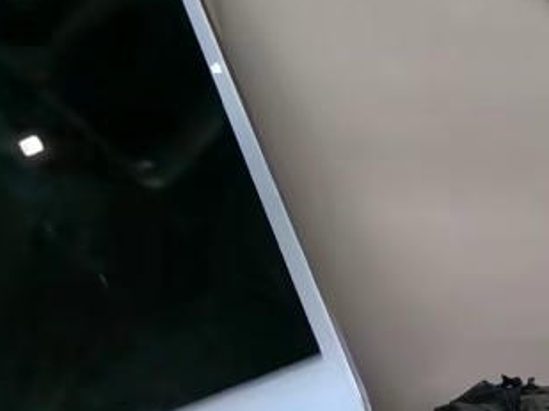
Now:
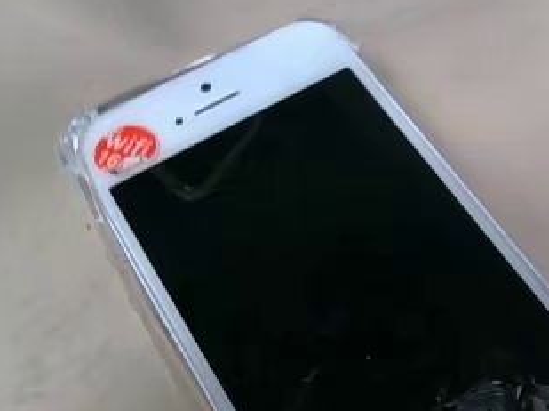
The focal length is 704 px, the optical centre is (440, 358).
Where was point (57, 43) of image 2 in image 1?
out of view
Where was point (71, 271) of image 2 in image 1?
out of view
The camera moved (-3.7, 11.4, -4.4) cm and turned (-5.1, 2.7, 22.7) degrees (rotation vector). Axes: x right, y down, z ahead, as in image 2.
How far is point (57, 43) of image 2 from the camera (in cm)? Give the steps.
In image 1: out of view, so can't triangulate
Depth ≈ 13.7 cm
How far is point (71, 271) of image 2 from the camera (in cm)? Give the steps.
In image 1: out of view, so can't triangulate
Depth ≈ 12.0 cm
